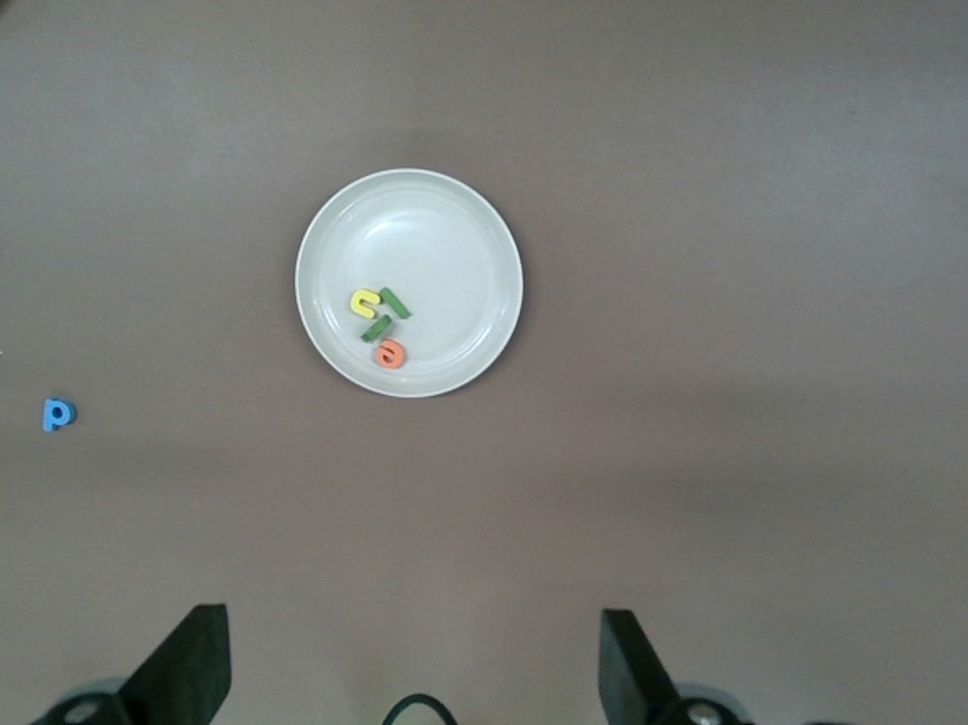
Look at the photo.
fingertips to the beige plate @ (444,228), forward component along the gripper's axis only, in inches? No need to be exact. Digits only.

16

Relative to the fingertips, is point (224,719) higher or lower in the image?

lower

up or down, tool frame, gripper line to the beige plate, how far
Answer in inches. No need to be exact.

6 up

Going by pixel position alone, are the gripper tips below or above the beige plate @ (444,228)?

below

